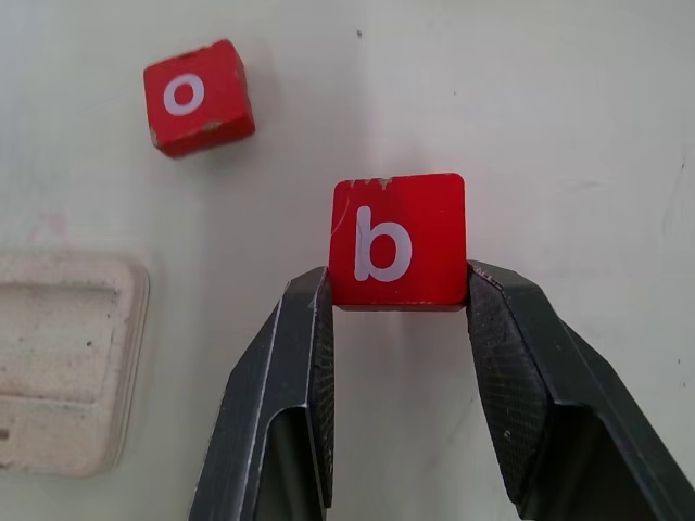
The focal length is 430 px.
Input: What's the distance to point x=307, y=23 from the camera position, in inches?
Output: Roughly 5 in.
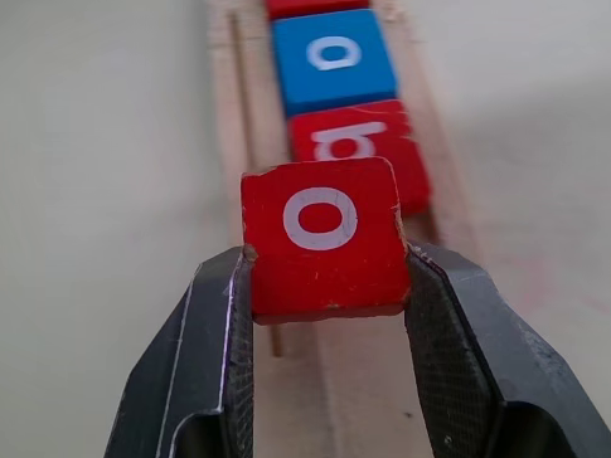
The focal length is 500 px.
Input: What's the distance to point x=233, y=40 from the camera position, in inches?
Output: Roughly 6 in.
